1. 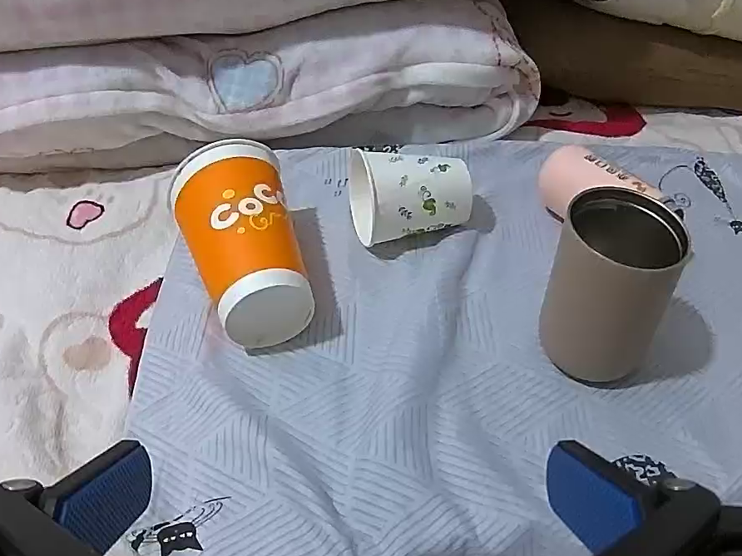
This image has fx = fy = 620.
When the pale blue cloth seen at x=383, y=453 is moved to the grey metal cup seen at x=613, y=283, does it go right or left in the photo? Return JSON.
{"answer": "right"}

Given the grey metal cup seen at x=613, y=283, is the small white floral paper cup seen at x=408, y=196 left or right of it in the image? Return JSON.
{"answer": "left"}

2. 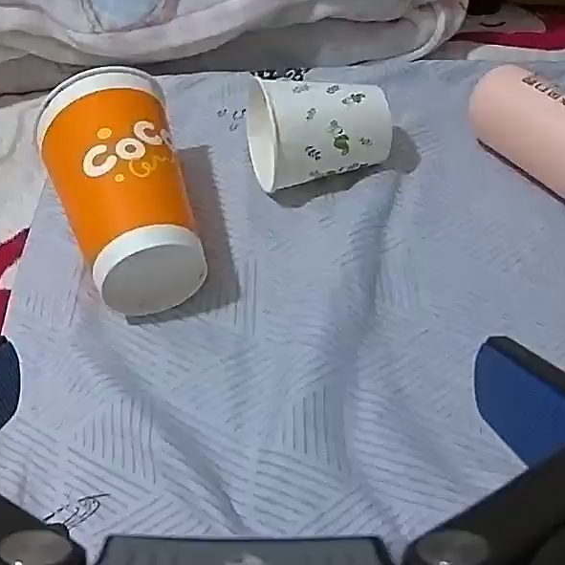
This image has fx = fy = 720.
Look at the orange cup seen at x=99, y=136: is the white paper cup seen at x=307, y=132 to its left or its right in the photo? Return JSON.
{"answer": "right"}

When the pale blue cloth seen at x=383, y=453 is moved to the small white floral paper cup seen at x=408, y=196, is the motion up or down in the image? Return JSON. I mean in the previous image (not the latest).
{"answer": "up"}

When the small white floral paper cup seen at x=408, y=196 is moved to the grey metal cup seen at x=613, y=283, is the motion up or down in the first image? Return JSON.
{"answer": "down"}

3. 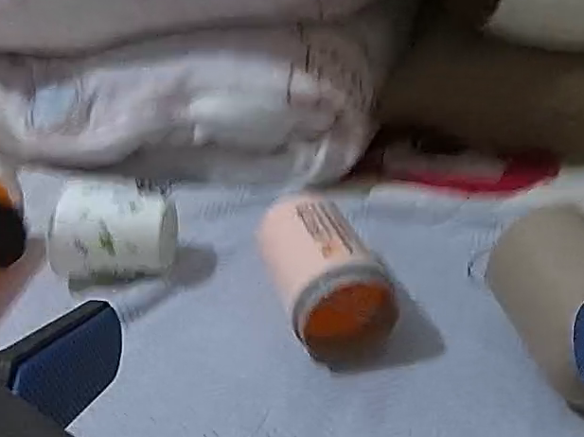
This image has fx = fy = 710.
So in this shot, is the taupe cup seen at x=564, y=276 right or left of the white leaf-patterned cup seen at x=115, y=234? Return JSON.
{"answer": "right"}

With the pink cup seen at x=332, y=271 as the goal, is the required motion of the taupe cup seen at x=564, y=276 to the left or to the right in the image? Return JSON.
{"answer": "left"}

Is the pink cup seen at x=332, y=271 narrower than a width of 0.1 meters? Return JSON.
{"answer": true}

